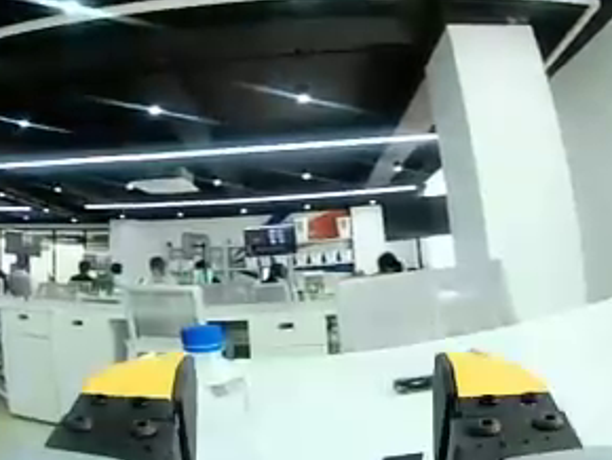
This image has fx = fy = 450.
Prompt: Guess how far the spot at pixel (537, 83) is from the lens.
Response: 274 cm

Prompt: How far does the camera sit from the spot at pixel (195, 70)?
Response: 362 cm

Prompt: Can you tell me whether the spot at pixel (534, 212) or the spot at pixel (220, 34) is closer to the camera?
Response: The spot at pixel (534, 212)

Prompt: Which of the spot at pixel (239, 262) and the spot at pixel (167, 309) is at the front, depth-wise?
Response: The spot at pixel (167, 309)

